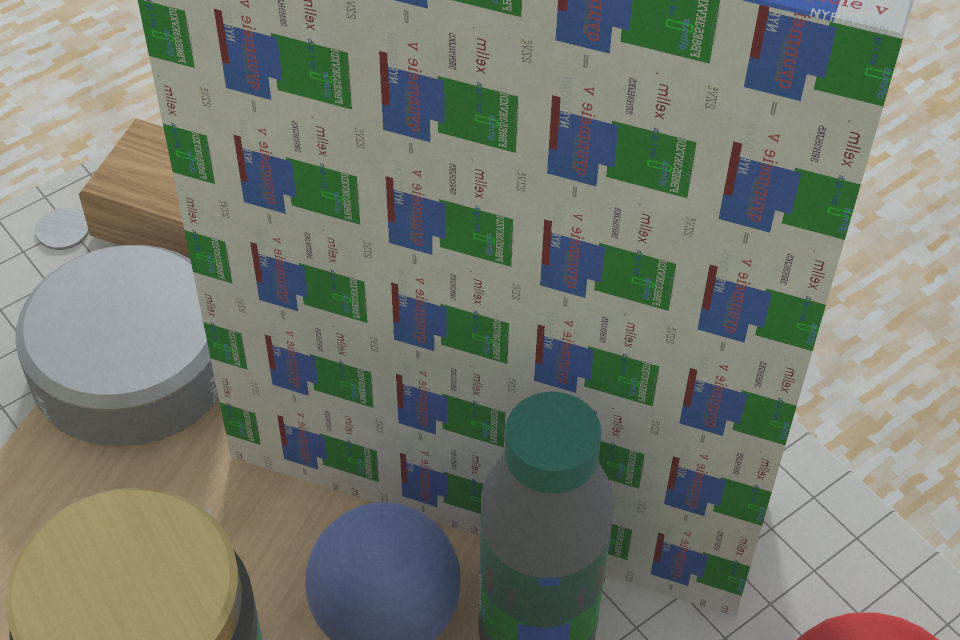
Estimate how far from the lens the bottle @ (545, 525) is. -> 0.511 m.
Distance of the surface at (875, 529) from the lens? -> 0.633 m.
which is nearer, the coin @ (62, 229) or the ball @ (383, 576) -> The ball.
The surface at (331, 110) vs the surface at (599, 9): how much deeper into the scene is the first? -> 0.064 m.
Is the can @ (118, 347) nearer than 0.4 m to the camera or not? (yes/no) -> No.
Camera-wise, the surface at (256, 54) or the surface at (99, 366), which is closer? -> The surface at (256, 54).
